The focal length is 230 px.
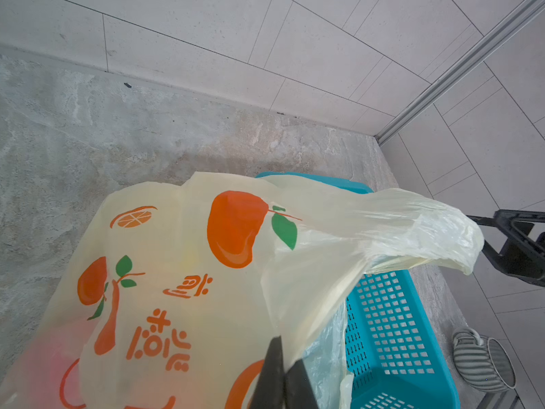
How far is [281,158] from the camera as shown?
0.502 m

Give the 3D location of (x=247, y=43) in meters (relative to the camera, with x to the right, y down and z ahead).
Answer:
(-0.046, -0.286, 0.451)

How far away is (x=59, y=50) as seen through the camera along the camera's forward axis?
0.370 meters

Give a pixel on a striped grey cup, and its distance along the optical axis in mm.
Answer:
(483, 361), 449 mm

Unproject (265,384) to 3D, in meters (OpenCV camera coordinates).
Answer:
(-0.002, 0.049, 0.064)

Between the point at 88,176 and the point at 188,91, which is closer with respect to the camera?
the point at 88,176

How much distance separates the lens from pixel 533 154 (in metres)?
0.534

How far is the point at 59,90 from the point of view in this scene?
34.0 cm

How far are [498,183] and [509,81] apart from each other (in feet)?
0.784

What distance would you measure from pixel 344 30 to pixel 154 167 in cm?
44.2

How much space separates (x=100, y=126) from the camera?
0.344 metres

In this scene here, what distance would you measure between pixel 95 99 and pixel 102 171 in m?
0.120

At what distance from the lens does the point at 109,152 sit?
334 mm

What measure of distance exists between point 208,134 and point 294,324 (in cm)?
39.6

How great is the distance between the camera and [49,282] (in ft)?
0.791

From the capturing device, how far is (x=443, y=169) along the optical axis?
0.698m

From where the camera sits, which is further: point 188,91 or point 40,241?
point 188,91

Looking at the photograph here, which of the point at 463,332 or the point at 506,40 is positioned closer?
the point at 463,332
